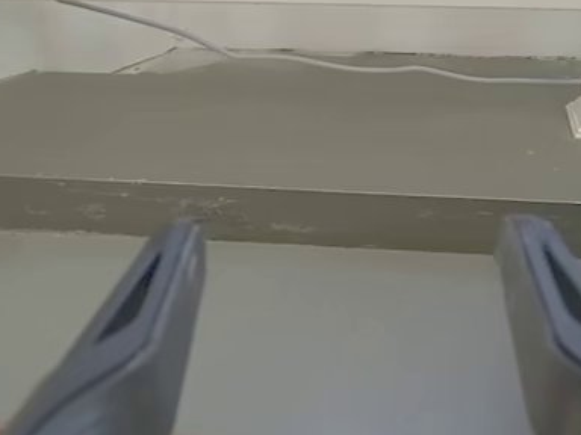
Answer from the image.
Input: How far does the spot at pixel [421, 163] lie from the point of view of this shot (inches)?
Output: It's 30.3 in away.
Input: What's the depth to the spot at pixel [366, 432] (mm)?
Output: The camera is 608 mm from the spot at pixel [366, 432].
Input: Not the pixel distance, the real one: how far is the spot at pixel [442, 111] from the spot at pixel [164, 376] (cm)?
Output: roughly 80.2 cm
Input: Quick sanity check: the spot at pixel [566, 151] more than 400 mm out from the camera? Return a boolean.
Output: true
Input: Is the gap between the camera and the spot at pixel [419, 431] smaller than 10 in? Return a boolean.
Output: false
